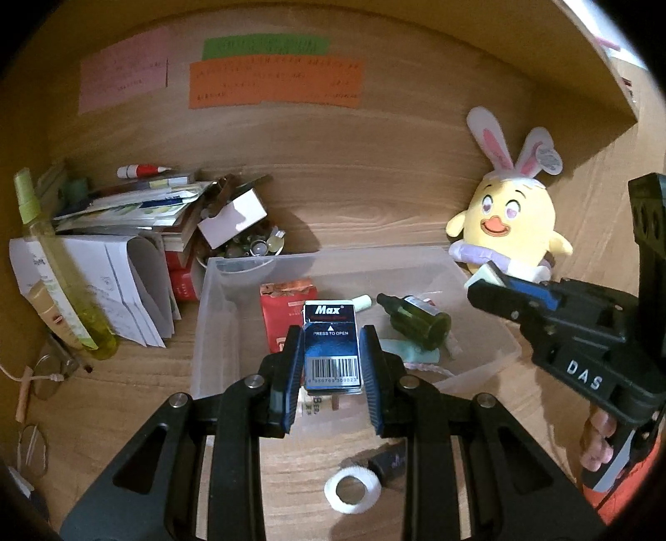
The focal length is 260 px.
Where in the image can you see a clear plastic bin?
(333, 255)

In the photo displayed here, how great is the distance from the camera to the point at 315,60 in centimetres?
22.4

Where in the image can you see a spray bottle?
(45,266)

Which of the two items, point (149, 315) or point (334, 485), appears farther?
point (149, 315)

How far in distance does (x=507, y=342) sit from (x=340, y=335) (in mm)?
170

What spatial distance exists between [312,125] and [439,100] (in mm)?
184

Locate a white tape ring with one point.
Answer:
(353,490)

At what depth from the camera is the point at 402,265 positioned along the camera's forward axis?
0.955 feet

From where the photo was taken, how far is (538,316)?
0.097m

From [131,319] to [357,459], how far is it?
9.64 inches

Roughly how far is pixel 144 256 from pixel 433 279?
317mm

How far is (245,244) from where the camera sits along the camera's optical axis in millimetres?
281

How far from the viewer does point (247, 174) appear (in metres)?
0.298

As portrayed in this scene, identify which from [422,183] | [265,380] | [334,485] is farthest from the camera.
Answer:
[422,183]

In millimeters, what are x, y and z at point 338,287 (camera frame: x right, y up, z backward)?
(7, -20, -288)

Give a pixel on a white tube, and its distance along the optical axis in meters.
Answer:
[362, 300], 0.289 meters

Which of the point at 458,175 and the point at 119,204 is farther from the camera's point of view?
the point at 458,175

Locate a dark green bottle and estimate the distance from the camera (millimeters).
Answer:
(421, 322), 236 millimeters

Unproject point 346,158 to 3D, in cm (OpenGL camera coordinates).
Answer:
(1.9, 14.5, -31.5)

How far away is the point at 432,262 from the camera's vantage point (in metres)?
0.298

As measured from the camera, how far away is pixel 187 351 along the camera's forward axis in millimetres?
228

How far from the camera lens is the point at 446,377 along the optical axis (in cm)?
23.0
